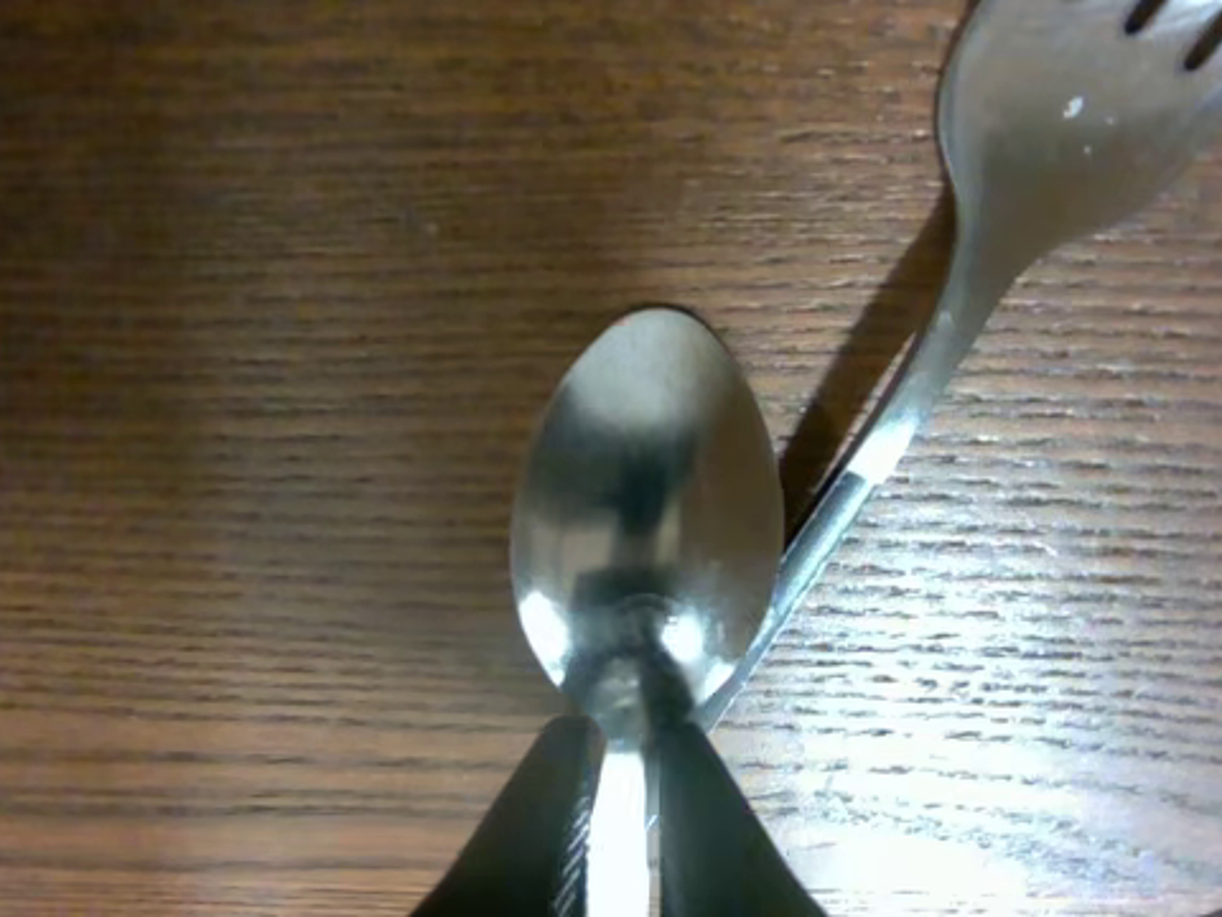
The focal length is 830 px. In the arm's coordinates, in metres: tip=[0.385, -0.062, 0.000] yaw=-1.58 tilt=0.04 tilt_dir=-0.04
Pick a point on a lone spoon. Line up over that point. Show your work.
Lone spoon: at (650, 520)
Spot straight below the gripper: (614, 750)
Offset right in the picture ≈ 0.003 m
Offset up in the picture ≈ 0.029 m
Picture right, in the arm's axes = (cos(yaw), sin(yaw)) = (cos(-1.58), sin(-1.58)) = (-0.009, -1.000)
Picture up, in the arm's axes = (-sin(yaw), cos(yaw)) = (1.000, -0.009)
Move = offset right × picture right + offset up × picture up = 0.003 × (-0.009, -1.000) + 0.029 × (1.000, -0.009) = (0.029, -0.003) m
New position = tip + move = (0.385, -0.062) + (0.029, -0.003) = (0.414, -0.065) m
Length of the move = √(0.029² + (-0.003)²) = 0.029 m
Lined up already (within 0.02 m)? 0.029 ≥ 0.02, so no
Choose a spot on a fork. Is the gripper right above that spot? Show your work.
Fork: at (1060, 128)
Spot straight below the gripper: (614, 750)
Offset right in the picture ≈ 0.040 m
Offset up in the picture ≈ 0.067 m
Picture right, in the arm's axes = (cos(yaw), sin(yaw)) = (cos(-1.58), sin(-1.58)) = (-0.009, -1.000)
Picture up, in the arm's axes = (-sin(yaw), cos(yaw)) = (1.000, -0.009)
Move = offset right × picture right + offset up × picture up = 0.040 × (-0.009, -1.000) + 0.067 × (1.000, -0.009) = (0.067, -0.041) m
New position = tip + move = (0.385, -0.062) + (0.067, -0.041) = (0.452, -0.103) m
Length of the move = √(0.067² + (-0.041)²) = 0.079 m
Lined up (within 0.02 m)? 0.079 ≥ 0.02, so no
